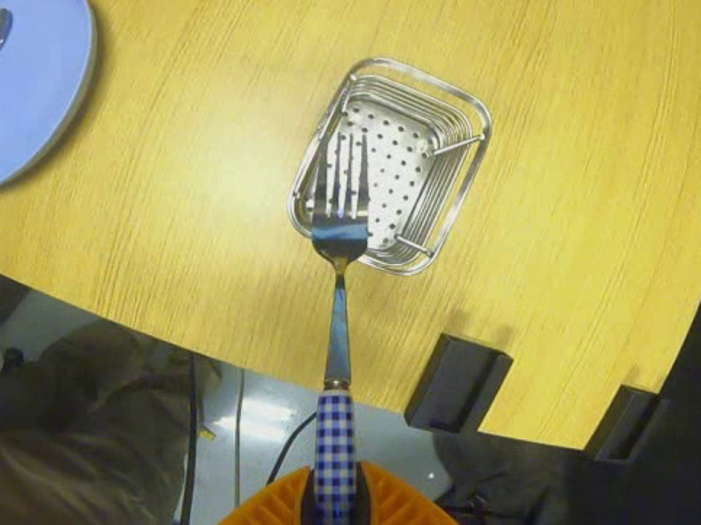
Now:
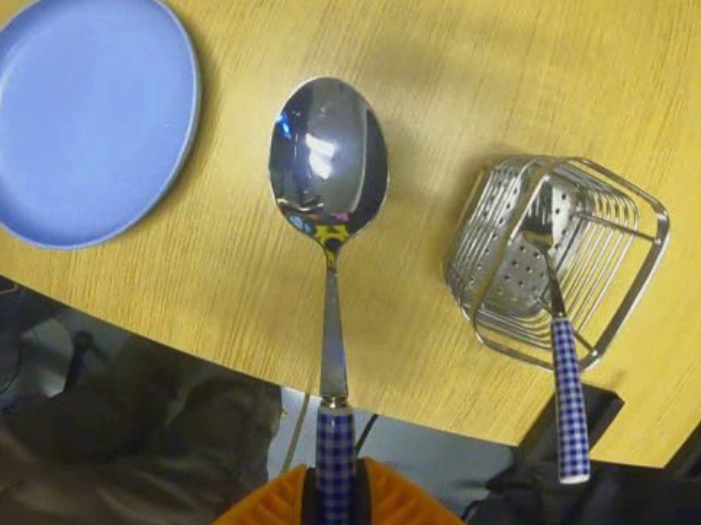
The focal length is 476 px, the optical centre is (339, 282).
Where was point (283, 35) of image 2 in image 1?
[169, 13]
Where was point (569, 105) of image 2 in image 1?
[422, 59]
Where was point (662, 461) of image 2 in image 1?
[580, 440]
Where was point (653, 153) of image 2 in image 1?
[514, 101]
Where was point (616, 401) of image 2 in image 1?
[503, 359]
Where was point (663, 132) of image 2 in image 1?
[524, 83]
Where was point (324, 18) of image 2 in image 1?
out of view
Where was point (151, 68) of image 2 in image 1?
[59, 42]
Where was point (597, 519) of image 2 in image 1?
out of view
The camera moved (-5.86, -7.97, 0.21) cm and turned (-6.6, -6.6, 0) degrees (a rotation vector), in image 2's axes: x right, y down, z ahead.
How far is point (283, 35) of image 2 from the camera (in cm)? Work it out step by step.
Match in image 1: (169, 13)
Lens distortion: too large to triangulate
Depth by eye ≈ 26.5 cm
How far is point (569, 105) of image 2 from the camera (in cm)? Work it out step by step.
Match in image 1: (422, 59)
Lens distortion: too large to triangulate
Depth by eye ≈ 26.5 cm
